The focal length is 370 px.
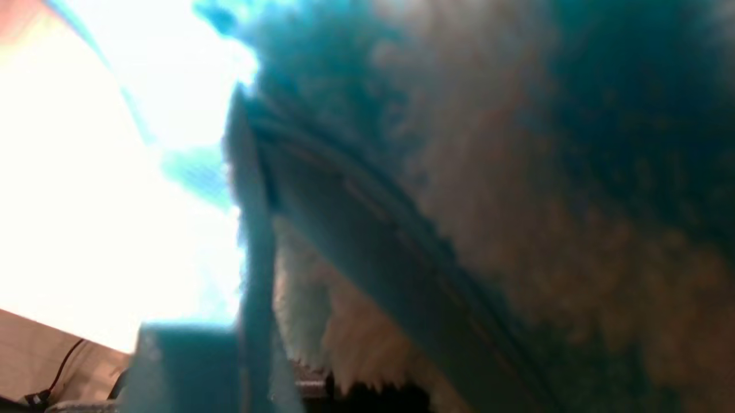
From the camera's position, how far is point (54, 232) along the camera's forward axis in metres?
0.332

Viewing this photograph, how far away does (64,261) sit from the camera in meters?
0.323

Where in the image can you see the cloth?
(459, 189)

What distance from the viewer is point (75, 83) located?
13.68 inches

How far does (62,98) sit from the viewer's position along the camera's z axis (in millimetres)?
347
